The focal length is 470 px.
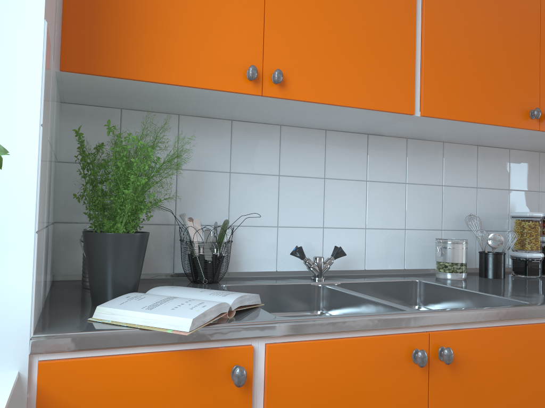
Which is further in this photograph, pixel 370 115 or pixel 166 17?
pixel 370 115

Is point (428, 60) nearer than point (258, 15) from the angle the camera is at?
No

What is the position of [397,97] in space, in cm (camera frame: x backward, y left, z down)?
(-147, -43, -32)

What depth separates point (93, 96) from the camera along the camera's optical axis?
137 cm

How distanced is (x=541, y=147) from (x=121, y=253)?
189cm

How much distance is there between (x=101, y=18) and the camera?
3.81 feet

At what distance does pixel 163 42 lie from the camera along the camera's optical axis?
1.21m

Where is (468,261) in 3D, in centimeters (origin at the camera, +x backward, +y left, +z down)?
(-202, -90, 27)

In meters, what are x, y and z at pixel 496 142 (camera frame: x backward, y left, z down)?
(-1.96, -0.99, -0.24)

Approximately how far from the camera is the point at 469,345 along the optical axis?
1152 millimetres

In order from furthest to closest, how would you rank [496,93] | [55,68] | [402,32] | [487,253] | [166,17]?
[487,253] → [496,93] → [402,32] → [166,17] → [55,68]

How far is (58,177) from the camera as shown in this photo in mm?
1448

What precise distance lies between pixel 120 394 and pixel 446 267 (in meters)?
1.30

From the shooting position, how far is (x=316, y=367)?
1001 mm

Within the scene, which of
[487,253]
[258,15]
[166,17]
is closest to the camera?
[166,17]

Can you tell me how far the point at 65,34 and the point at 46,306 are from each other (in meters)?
0.64

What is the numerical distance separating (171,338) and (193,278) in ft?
1.80

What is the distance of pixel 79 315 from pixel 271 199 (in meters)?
0.87

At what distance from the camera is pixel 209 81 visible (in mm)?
1255

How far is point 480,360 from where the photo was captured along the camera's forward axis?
1162 millimetres

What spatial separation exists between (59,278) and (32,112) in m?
0.76

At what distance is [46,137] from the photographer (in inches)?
36.1
